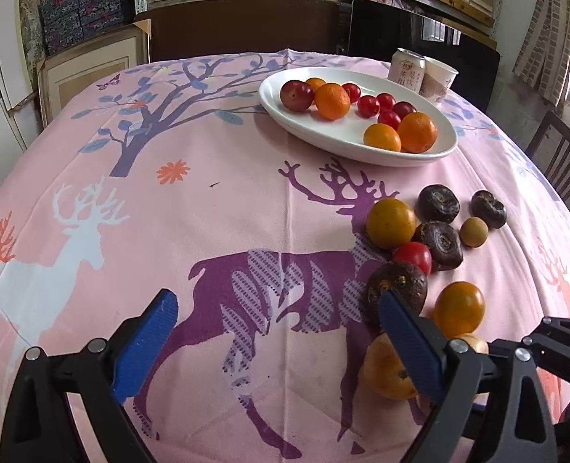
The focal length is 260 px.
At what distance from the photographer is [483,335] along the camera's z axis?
5.47 inches

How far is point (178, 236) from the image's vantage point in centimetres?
17.6

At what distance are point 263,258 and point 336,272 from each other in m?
0.050

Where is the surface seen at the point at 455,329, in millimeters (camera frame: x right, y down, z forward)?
(103, 60, 123)

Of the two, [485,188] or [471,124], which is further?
[471,124]

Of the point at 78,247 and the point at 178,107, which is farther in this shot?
the point at 178,107

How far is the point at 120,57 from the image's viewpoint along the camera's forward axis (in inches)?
29.19

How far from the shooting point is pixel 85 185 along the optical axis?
0.653 feet

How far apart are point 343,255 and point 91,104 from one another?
0.466 m

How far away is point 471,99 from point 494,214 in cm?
139.4

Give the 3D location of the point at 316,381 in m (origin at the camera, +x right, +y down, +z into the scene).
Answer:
(0.018, 0.083, 0.125)

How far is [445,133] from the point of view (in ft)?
0.874

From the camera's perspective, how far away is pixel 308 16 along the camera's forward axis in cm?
81.6

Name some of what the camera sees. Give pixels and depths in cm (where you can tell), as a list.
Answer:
- paper cup (440,80): 34.4 cm
- drink can (408,70): 34.1 cm
- white oval plate (441,146)
- wooden chair (568,172)

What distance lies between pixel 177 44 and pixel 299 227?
1103mm

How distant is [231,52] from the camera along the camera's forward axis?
896mm

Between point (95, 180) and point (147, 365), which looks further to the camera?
point (95, 180)

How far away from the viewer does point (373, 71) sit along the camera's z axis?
46.8cm
